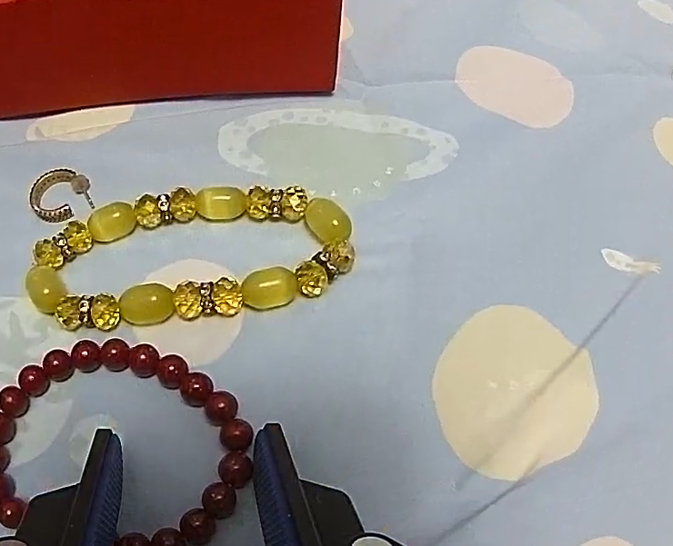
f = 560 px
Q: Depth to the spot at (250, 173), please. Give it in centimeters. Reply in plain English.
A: Its depth is about 16.4 cm.
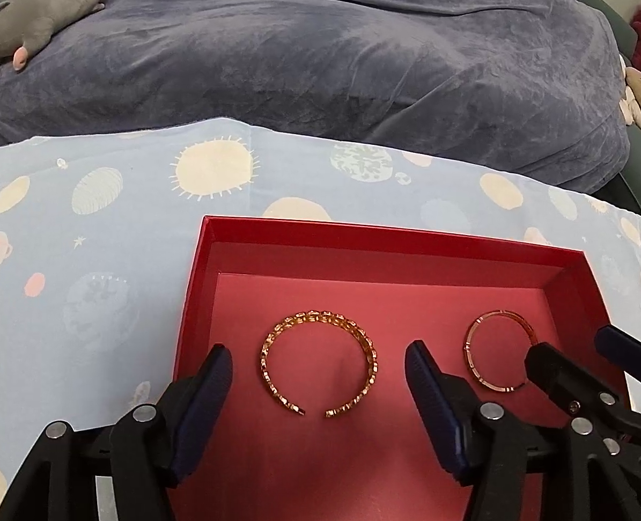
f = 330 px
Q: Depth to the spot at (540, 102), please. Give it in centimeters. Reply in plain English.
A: Its depth is about 63.1 cm.
